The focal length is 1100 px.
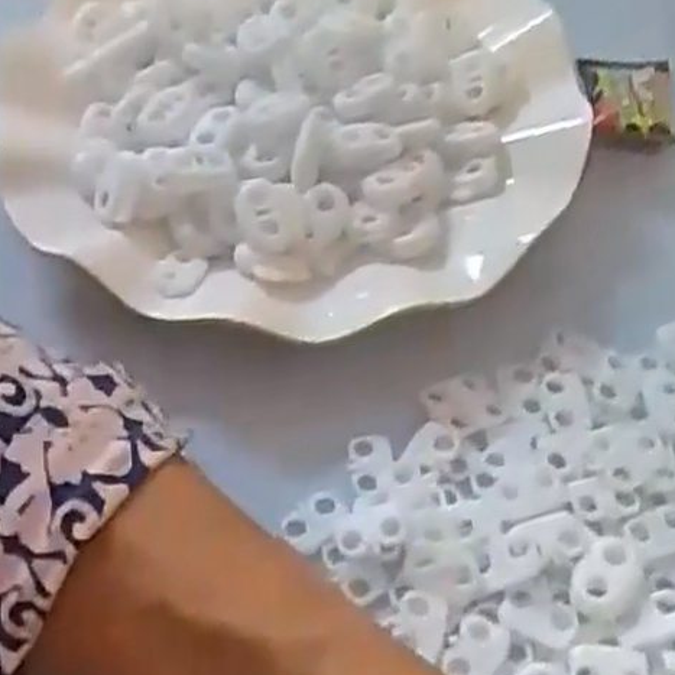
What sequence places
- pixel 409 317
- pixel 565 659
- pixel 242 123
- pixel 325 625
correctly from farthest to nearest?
pixel 242 123, pixel 409 317, pixel 565 659, pixel 325 625

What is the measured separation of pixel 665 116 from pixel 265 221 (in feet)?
0.472

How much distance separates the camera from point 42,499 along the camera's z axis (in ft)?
0.763

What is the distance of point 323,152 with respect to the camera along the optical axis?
1.096ft

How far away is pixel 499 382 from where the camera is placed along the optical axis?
318mm

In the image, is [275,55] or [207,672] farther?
[275,55]

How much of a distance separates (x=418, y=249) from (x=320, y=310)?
3.5 centimetres

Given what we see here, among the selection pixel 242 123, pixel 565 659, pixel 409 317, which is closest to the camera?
pixel 565 659

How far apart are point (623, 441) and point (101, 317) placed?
150 mm

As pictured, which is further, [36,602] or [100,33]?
[100,33]

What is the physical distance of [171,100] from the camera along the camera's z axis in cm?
34.6

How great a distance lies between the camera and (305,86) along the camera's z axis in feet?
1.135

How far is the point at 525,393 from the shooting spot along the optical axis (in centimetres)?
31.7

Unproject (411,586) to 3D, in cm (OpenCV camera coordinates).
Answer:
(1.8, 6.2, 28.0)

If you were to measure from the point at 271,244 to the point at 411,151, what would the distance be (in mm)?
57

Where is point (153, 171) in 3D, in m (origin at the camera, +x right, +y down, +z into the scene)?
(-0.055, -0.050, 0.326)

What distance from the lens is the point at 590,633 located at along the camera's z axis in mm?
276

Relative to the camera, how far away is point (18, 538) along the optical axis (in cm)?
23.1

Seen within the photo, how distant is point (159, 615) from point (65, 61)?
8.14 inches

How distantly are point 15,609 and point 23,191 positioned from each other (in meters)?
0.149

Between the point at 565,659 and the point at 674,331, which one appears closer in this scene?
the point at 565,659

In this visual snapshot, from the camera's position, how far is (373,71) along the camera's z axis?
35.2 centimetres

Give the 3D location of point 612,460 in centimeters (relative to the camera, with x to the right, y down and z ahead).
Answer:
(7.3, 3.3, 30.1)
